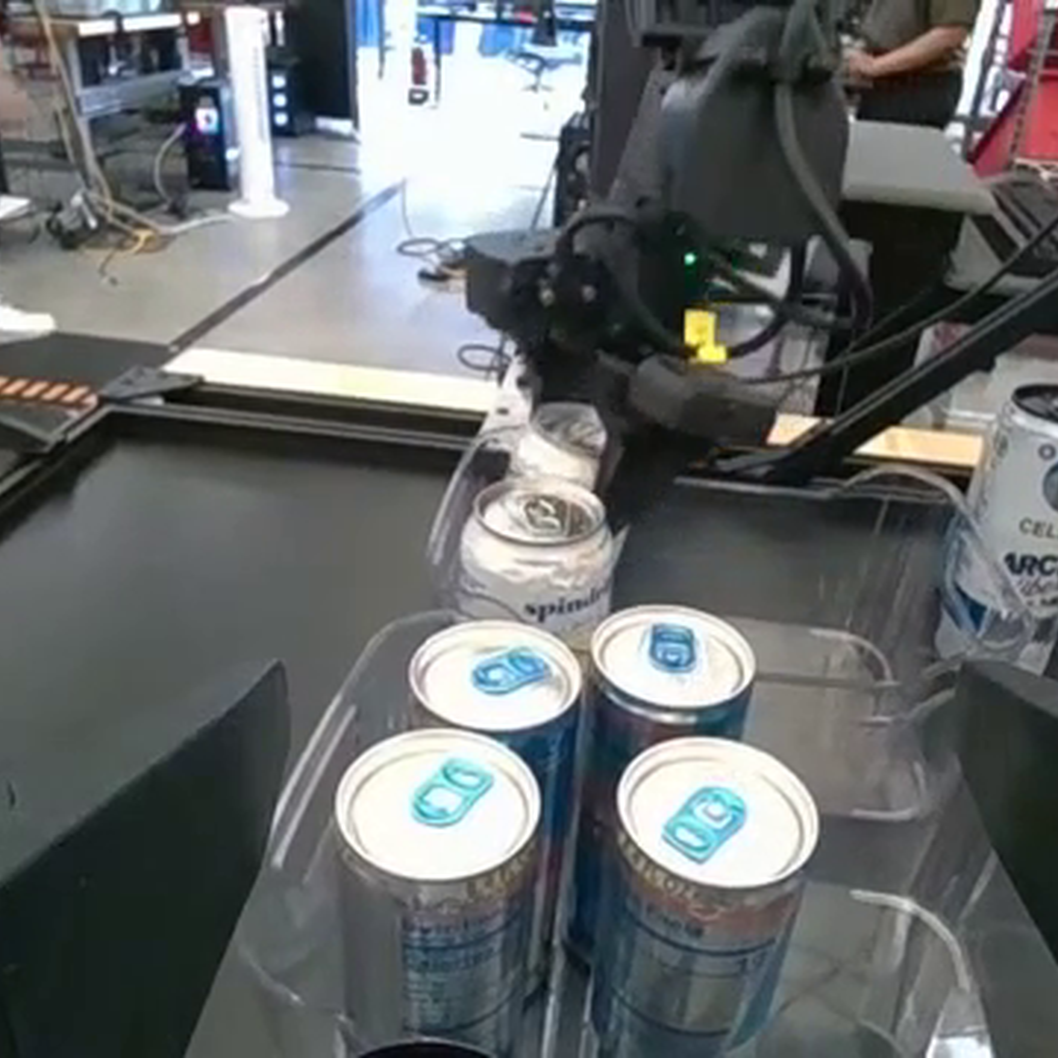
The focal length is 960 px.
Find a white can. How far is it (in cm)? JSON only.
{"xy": [533, 545], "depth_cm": 38.9}
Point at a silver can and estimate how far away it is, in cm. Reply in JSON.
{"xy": [715, 839], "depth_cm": 24.1}
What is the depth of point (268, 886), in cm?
39.1
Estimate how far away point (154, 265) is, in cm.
414.1
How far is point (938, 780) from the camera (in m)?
0.46
